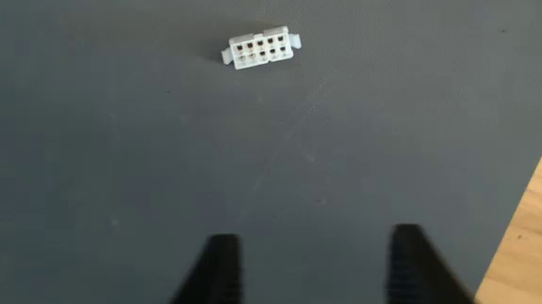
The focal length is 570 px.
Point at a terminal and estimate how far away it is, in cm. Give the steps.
Location: (260, 49)
Endpoints: (223, 56), (299, 39)
Size in pixels = sqrt((299 - 223)^2 + (56 - 39)^2) = 78 px
Actual size: about 3.3 cm
Distance = focal length * actual size / size in pixels = 570 * 3.3 / 78 = 24.1 cm
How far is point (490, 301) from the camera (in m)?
0.270
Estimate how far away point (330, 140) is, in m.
0.253
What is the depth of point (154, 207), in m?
0.255
